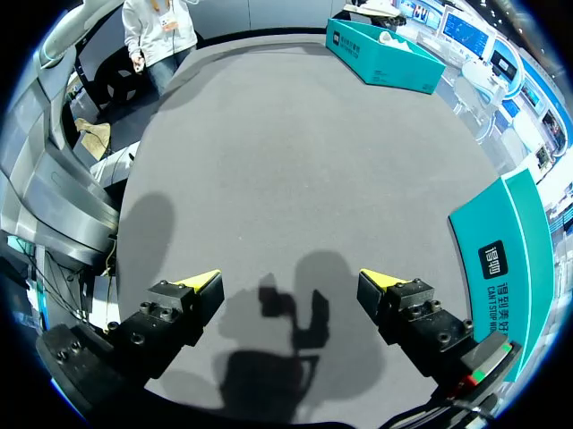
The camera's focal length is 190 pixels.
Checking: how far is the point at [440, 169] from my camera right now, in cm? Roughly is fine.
About 30 centimeters.
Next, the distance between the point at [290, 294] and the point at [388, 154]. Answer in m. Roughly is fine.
About 0.29 meters.
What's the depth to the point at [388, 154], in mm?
About 315 millimeters.
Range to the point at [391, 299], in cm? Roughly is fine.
About 7 centimeters.
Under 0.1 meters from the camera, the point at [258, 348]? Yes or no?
No.
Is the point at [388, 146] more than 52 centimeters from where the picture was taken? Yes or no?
No.
